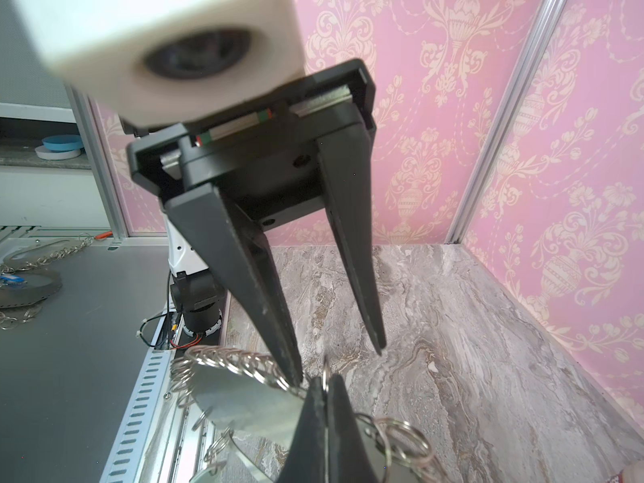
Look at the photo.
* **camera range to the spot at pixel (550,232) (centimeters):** 64.6
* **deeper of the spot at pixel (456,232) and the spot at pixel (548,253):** spot at pixel (456,232)
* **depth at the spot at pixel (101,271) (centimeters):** 62.2
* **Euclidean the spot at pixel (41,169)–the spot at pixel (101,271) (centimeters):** 30.4
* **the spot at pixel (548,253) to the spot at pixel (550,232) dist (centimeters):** 4.7
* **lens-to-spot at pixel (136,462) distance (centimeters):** 36.7
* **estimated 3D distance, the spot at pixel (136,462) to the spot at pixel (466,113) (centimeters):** 95.4
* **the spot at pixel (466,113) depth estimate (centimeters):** 73.2
